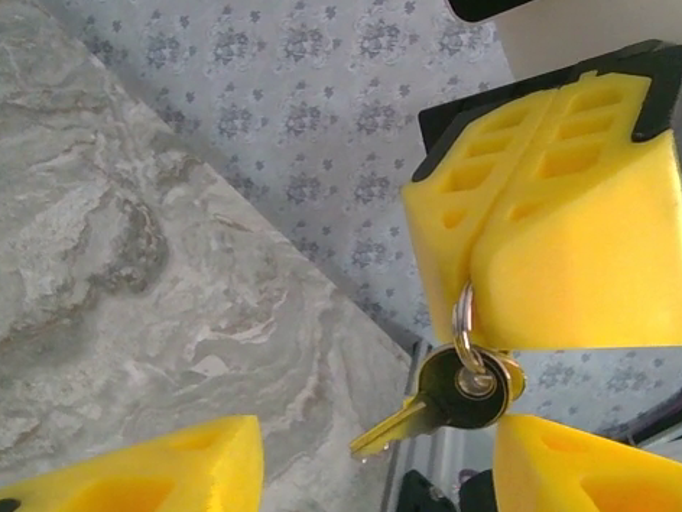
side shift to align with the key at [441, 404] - Right 1.1 centimeters.
